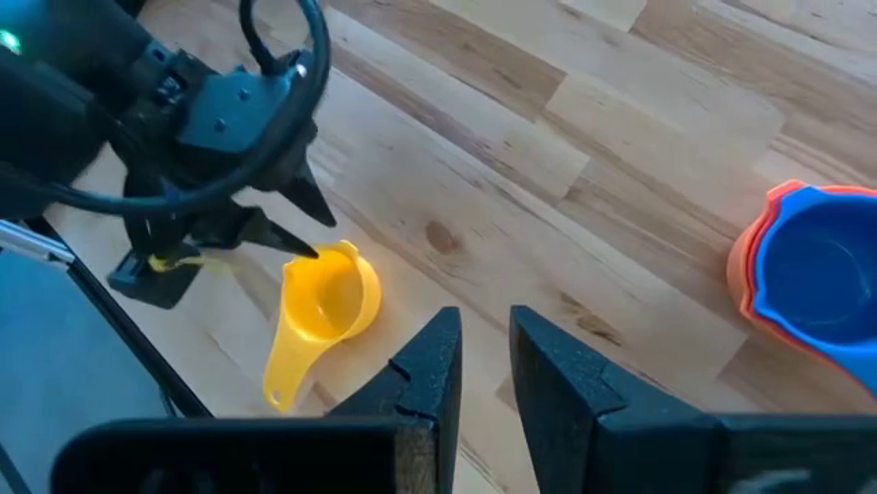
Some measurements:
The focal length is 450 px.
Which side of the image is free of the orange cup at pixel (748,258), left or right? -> left
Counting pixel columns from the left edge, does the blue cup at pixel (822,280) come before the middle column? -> no
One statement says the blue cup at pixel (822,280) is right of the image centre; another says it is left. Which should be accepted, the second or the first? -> the first
